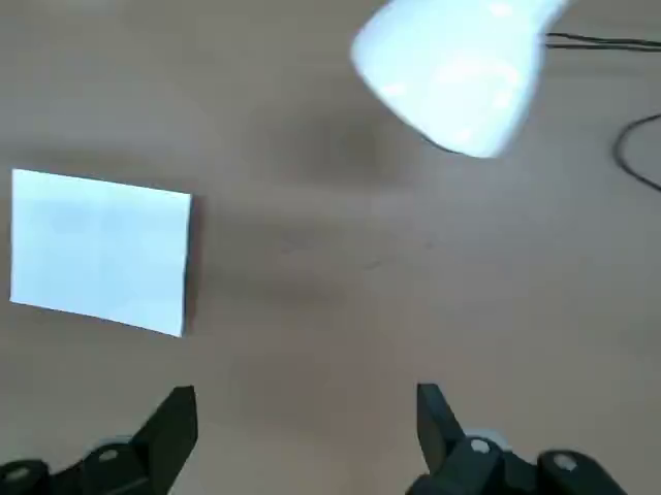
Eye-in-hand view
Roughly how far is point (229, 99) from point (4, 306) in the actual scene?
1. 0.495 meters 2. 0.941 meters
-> 1
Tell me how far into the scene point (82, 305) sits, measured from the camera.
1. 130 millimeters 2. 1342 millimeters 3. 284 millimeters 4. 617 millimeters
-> 4
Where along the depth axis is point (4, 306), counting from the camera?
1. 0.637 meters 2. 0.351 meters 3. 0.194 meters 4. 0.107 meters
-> 1
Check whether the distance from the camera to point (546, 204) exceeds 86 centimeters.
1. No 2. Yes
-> 1
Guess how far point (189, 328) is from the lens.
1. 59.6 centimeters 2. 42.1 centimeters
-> 1
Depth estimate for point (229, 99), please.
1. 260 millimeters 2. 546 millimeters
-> 2
